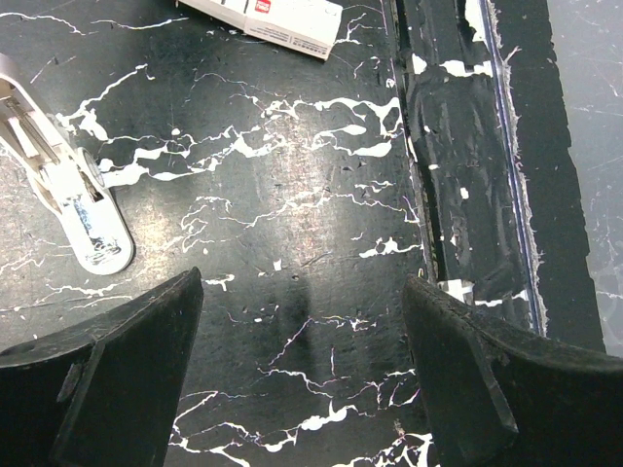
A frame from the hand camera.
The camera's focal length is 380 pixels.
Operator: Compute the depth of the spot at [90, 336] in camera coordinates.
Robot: 85 mm.
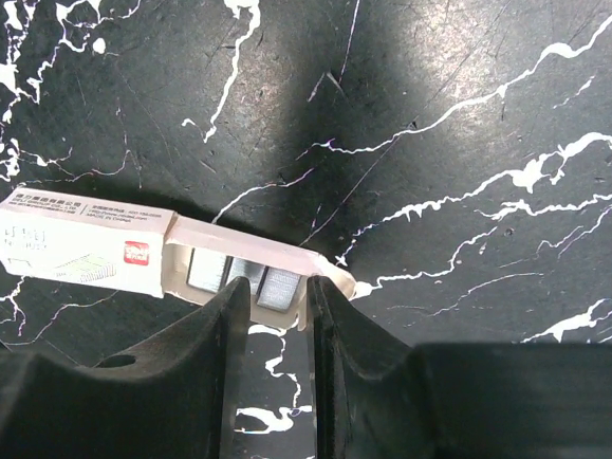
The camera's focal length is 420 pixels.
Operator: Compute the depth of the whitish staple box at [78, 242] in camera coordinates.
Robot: 133 mm.
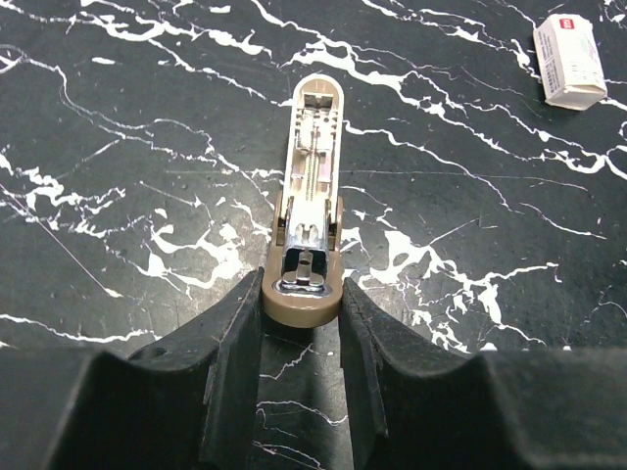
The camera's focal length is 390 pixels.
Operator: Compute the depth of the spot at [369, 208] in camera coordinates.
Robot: 190 mm.
